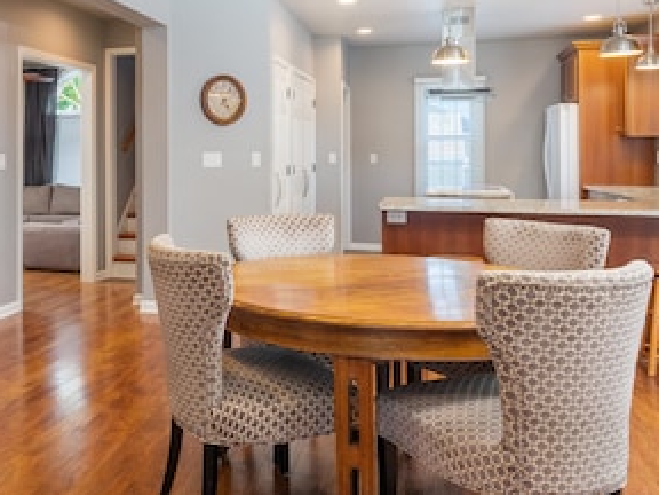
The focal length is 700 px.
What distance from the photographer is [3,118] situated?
482 cm

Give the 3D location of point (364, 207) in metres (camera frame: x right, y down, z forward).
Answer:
(0.40, -0.51, 8.63)

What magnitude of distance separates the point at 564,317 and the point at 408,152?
6914 mm

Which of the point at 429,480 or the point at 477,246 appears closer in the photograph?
the point at 429,480

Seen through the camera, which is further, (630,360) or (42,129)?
(42,129)

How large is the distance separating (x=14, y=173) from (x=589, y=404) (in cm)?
450

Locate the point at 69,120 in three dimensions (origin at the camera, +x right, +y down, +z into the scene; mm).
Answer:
(-3189, -1558, 8139)

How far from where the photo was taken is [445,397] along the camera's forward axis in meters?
2.12

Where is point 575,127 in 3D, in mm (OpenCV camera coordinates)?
(2350, -1193, 7075)

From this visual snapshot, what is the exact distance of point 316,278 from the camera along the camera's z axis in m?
2.56

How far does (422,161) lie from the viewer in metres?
8.40

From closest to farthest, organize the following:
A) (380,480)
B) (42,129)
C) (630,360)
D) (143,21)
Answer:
1. (630,360)
2. (380,480)
3. (143,21)
4. (42,129)

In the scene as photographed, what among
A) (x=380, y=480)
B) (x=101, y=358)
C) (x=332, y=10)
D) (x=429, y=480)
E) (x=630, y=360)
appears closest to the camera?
(x=630, y=360)

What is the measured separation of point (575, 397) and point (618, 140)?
5.84m

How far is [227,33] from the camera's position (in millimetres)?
5215

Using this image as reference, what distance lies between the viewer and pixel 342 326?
6.32 ft

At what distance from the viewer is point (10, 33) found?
190 inches

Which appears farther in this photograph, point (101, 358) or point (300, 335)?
point (101, 358)

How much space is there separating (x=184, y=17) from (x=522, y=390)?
4.27m

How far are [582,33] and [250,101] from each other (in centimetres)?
419

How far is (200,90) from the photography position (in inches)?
204

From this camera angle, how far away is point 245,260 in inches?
125

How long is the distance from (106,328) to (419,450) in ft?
10.8
